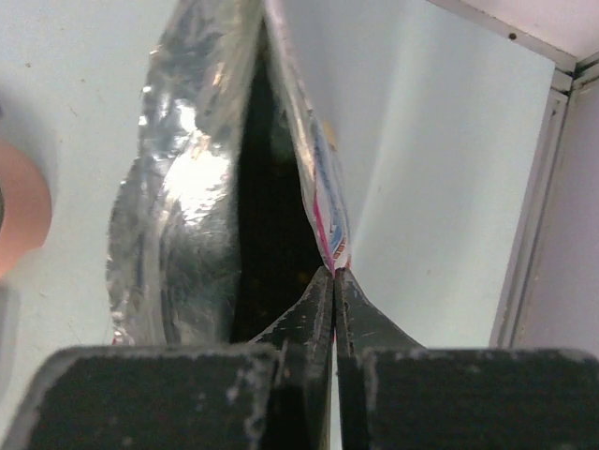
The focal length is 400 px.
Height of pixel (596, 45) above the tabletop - 2.6 centimeters.
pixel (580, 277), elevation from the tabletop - 3.4 centimeters.
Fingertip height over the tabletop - 30.4 centimeters.
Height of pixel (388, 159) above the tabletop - 0.0 centimeters.
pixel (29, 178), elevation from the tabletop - 1.5 centimeters.
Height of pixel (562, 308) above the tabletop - 1.5 centimeters.
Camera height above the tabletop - 45.0 centimeters.
